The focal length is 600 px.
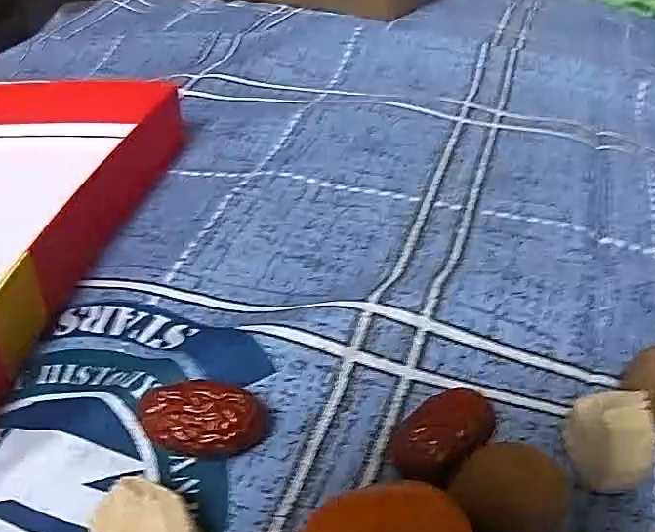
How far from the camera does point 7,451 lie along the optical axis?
0.144m

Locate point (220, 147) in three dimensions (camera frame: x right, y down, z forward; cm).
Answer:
(-4.7, -5.3, 25.8)

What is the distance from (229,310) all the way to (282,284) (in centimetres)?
1.9

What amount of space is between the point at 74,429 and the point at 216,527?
0.050 metres

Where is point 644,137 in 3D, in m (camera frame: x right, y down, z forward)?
(0.152, -0.071, 0.263)

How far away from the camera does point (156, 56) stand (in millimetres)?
348

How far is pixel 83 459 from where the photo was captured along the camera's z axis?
0.141 meters

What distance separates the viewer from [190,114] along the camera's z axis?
28.6 cm

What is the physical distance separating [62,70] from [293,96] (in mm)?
172

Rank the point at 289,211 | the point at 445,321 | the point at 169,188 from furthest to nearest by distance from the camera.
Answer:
the point at 169,188, the point at 289,211, the point at 445,321

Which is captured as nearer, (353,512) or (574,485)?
(353,512)

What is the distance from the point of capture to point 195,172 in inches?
9.66

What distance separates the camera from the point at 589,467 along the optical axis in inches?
4.87

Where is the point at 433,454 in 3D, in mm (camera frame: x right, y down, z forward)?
(23, 40, 124)

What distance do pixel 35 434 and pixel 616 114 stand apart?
0.950 ft

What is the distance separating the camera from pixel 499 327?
0.167 meters

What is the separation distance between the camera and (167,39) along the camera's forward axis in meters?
0.367

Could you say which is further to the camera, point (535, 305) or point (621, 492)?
point (535, 305)

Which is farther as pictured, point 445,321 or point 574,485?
point 445,321

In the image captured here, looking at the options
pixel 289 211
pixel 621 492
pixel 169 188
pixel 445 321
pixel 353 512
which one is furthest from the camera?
pixel 169 188

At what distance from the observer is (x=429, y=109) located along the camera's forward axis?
277 mm

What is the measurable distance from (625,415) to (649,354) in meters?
0.029

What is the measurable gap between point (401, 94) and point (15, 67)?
0.272 metres
